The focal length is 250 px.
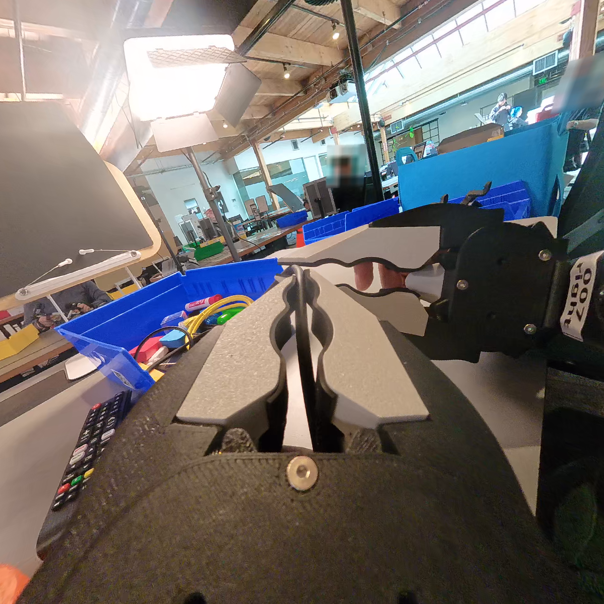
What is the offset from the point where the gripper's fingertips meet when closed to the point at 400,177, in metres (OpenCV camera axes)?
(0.325, -0.397, 0.688)

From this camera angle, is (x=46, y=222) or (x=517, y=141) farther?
(x=517, y=141)

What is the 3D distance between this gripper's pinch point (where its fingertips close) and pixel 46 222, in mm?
630

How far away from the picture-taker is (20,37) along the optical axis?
7.069 ft

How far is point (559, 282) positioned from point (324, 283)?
125mm

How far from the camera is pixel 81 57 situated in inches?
121.11

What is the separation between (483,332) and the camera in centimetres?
14.5

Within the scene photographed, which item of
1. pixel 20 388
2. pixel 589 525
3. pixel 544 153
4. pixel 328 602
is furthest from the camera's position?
pixel 544 153

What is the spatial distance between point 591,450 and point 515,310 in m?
0.148

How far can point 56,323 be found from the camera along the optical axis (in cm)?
181.1

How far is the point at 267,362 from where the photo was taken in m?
0.079

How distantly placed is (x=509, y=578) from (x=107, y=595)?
0.060m

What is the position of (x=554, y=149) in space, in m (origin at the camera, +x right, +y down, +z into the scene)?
(0.602, -0.364, 0.604)

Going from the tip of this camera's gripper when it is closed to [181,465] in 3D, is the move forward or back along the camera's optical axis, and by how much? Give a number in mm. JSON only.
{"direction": "back", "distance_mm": 97}

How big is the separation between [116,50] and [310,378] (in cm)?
364.6

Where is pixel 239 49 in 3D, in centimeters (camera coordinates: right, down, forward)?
(-87.2, -351.1, 352.0)

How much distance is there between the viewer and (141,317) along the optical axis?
18.14 inches

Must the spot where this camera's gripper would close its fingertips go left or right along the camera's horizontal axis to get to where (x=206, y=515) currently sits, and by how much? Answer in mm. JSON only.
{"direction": "left", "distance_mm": 17}

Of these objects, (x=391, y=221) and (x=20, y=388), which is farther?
(x=20, y=388)

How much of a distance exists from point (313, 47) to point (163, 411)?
6731 mm

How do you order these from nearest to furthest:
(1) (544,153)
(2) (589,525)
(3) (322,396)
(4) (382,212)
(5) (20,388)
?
(3) (322,396)
(2) (589,525)
(5) (20,388)
(1) (544,153)
(4) (382,212)

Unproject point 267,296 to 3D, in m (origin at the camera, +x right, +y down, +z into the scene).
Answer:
(-0.015, -0.002, 0.110)

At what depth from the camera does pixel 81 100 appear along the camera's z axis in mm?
3448

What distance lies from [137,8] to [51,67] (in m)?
2.084

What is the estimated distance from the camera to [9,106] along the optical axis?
21.25 inches

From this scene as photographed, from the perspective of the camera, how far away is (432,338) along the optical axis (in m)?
0.152

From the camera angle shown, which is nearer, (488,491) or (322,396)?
(488,491)
